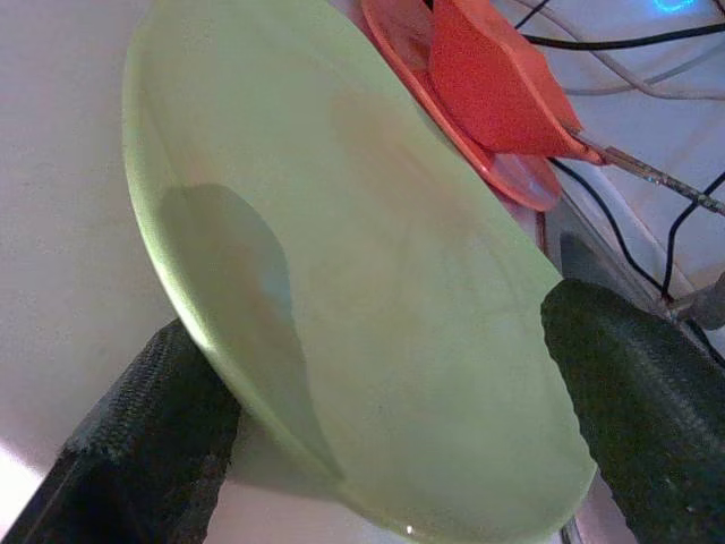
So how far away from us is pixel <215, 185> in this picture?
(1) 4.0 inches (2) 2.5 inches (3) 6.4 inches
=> (1) 4.0 inches
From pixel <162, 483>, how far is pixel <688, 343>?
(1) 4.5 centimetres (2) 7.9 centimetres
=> (2) 7.9 centimetres
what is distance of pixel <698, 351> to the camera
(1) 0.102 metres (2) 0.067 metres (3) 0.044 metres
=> (2) 0.067 metres
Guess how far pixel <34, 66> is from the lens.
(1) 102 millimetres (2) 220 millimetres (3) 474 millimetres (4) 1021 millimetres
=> (1) 102 millimetres
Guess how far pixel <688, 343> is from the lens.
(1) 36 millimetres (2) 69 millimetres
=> (2) 69 millimetres
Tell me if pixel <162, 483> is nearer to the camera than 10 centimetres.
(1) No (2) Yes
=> (2) Yes
